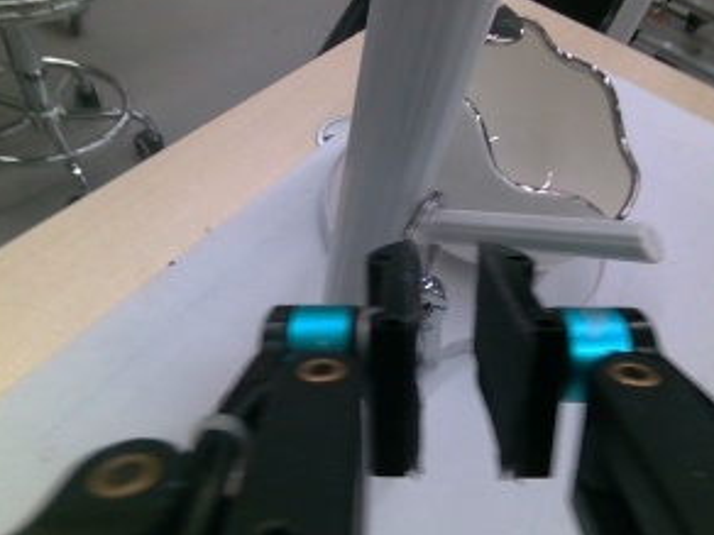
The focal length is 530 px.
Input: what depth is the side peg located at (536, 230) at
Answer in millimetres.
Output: Maybe 85 mm.
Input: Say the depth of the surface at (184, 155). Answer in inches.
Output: Estimated at 13.4 in.
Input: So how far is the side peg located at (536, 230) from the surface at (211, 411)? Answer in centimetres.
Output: Estimated: 18.0 cm.
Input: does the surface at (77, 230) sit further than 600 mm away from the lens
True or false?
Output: False
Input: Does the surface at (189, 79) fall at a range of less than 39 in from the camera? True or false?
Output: False
